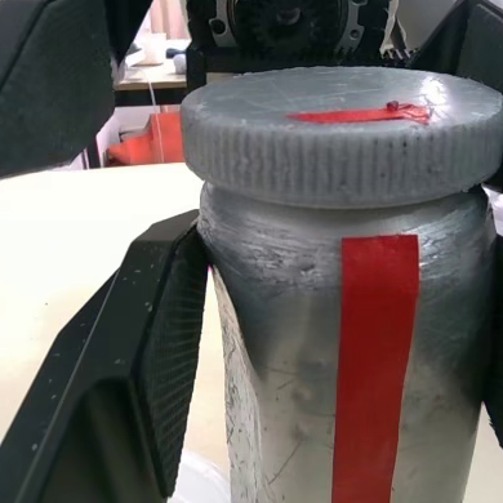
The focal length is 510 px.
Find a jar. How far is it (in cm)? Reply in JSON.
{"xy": [297, 190], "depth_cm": 6.3}
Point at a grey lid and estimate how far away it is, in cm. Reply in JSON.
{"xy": [245, 145], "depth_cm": 6.5}
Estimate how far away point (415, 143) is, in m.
0.061
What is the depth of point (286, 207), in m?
0.067
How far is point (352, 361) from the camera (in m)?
0.070
